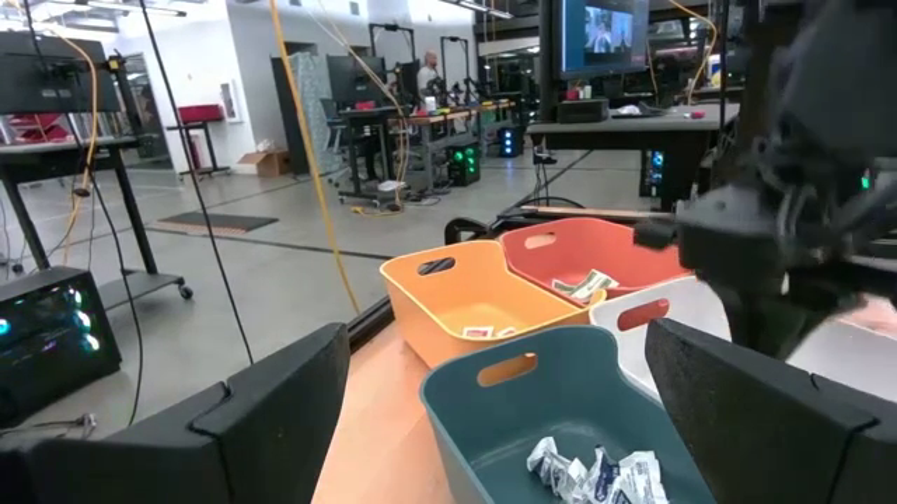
Give the depth of the teal bin @ x=561, y=422 relative to the camera. Answer in a sentence.
Answer:
Looking through the camera, the teal bin @ x=561, y=422 is about 34.1 centimeters away.
As the gripper's camera sees it, which way, up or down, to aim at the teal bin @ x=561, y=422? Answer in a sentence.
Answer:
Seen from the hand camera, aiming at the teal bin @ x=561, y=422 calls for a shift down.
How big is the sideways gap from the hand to the teal bin @ x=561, y=422, and which way? Answer in a sentence.
Answer:
The left/right gap between the gripper fingers and the teal bin @ x=561, y=422 measures 7.1 centimeters right.
